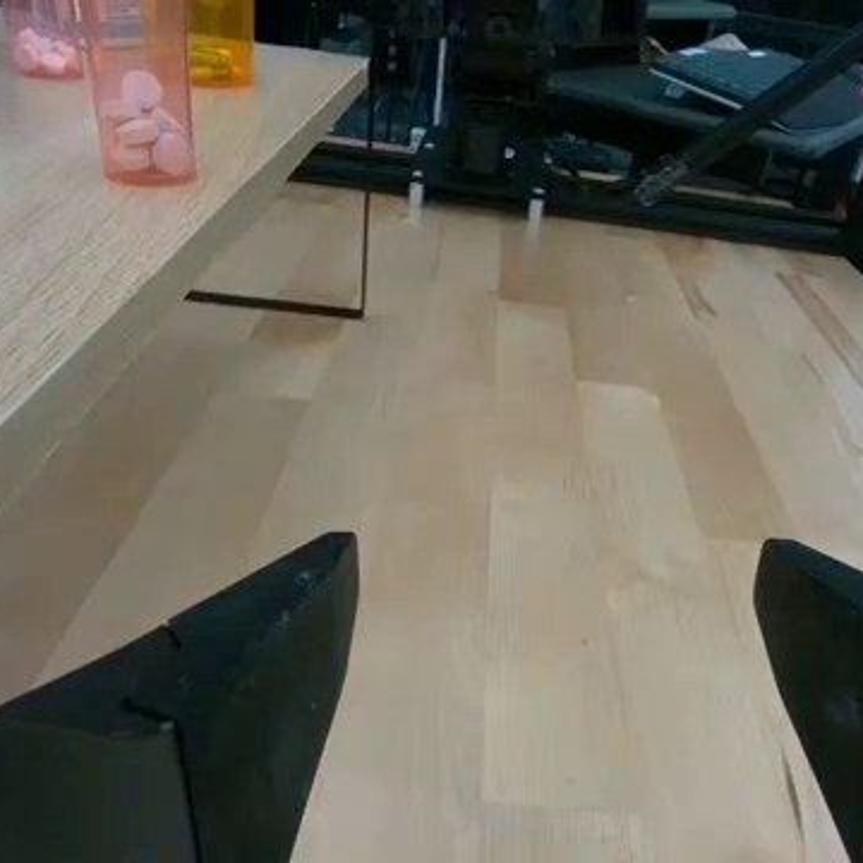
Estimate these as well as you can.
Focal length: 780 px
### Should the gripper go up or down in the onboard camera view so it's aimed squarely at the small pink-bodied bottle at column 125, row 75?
up

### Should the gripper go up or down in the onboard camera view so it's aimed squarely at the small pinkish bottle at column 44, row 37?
up

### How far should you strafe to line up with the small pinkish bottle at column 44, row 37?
left by 173 mm

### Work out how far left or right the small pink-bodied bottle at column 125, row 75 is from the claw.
left by 99 mm

